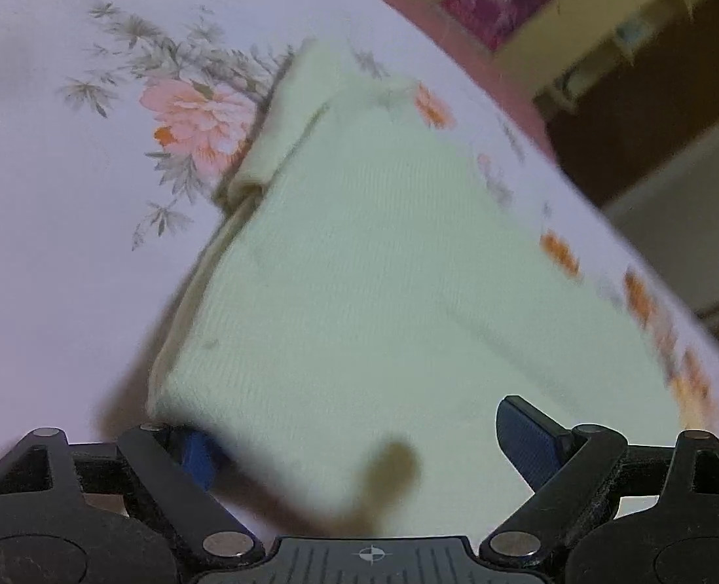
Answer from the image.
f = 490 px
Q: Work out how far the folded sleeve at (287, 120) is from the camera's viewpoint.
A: Estimated at 0.219 metres.
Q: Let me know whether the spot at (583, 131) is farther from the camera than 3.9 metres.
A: no
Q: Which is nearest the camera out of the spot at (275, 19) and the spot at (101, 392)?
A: It's the spot at (101, 392).
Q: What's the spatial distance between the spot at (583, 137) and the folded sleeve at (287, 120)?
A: Close to 3.314 metres.
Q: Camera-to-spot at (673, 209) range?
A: I'd say 2.853 metres.
